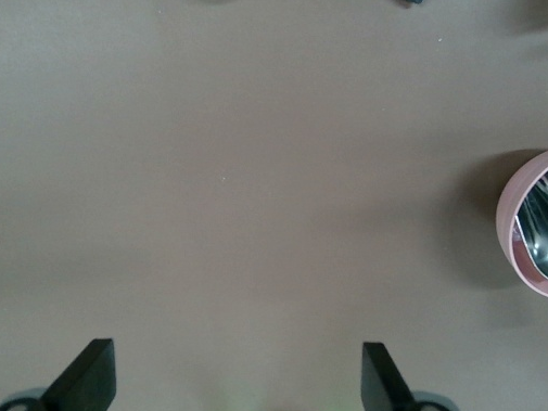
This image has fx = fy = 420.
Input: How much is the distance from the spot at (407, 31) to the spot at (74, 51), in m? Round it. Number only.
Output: 0.40
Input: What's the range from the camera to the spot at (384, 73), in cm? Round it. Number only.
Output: 51
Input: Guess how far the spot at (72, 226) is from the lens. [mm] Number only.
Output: 562
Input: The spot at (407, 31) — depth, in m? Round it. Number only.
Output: 0.49
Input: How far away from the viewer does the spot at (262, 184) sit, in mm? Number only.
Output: 550
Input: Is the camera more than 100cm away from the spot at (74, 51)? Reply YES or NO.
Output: NO
